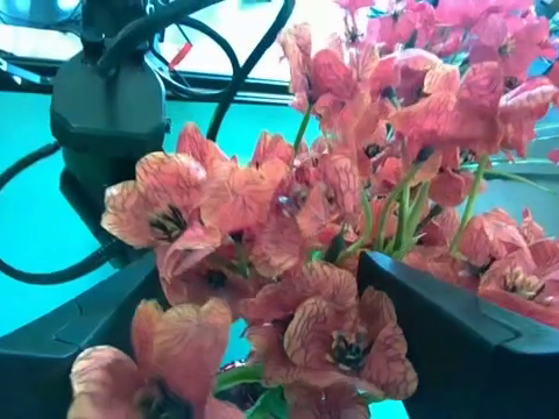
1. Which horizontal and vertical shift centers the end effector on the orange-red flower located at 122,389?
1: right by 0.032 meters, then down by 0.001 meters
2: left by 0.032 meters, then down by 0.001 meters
2: left by 0.032 meters, then down by 0.001 meters
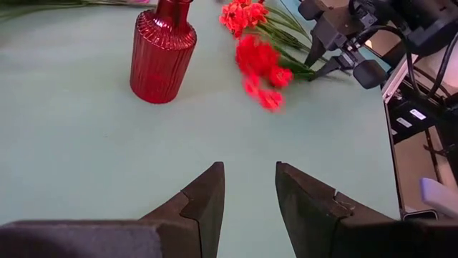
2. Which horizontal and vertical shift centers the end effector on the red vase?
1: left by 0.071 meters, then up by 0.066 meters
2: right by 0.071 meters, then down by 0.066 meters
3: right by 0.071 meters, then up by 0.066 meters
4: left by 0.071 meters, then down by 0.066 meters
1: left by 0.071 meters, then up by 0.066 meters
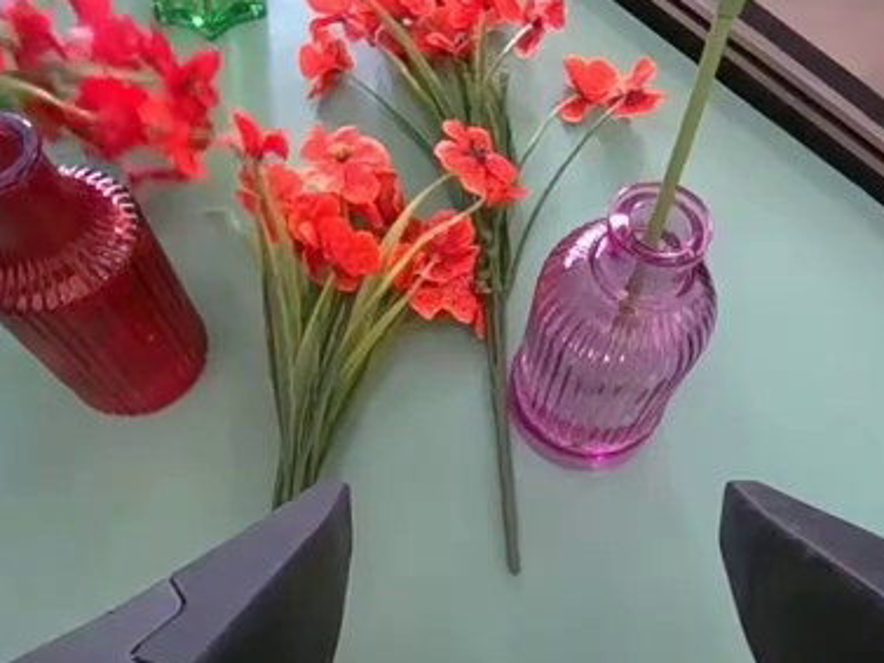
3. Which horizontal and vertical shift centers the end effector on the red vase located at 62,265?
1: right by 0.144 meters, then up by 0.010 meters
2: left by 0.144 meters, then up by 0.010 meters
2: left by 0.144 meters, then up by 0.010 meters
